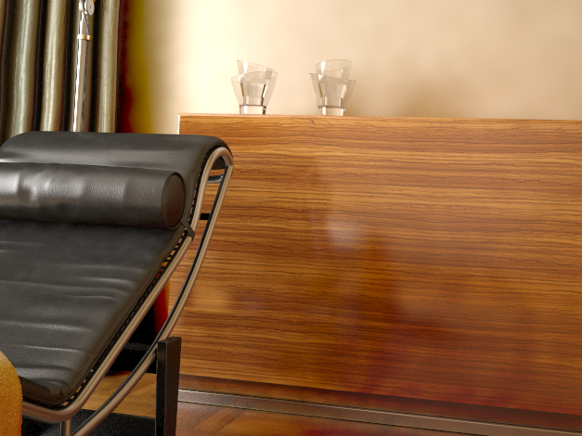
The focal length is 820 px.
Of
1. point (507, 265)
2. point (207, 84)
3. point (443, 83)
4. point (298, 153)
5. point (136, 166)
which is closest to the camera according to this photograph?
point (136, 166)

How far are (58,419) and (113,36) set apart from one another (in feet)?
5.85

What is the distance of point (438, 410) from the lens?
2.42 meters

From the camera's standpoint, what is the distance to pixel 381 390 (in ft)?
7.98

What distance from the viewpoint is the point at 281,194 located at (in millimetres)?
2509

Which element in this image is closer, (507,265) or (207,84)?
(507,265)

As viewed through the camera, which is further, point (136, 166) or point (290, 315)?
point (290, 315)

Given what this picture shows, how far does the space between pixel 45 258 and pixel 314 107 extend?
52.9 inches

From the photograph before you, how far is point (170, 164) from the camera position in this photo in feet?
6.42

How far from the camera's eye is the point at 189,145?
1.99 m

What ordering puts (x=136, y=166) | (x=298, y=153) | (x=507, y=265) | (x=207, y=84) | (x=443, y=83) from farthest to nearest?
(x=207, y=84)
(x=443, y=83)
(x=298, y=153)
(x=507, y=265)
(x=136, y=166)

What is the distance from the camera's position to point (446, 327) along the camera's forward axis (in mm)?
2376

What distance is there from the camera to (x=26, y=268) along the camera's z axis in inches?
71.3

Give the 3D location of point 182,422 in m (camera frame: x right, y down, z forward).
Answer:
(-0.30, 0.57, 2.40)

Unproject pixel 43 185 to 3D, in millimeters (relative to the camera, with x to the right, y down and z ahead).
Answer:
(-555, -76, 1866)

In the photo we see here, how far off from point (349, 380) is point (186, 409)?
0.50m

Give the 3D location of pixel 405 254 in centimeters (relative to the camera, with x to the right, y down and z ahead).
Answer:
(33, 11, 240)

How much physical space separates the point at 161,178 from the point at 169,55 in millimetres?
1393

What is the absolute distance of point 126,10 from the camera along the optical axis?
3132 mm

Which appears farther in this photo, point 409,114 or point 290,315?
point 409,114

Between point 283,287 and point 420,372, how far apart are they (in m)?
0.47

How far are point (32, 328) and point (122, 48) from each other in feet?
5.73

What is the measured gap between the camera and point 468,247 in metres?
2.35
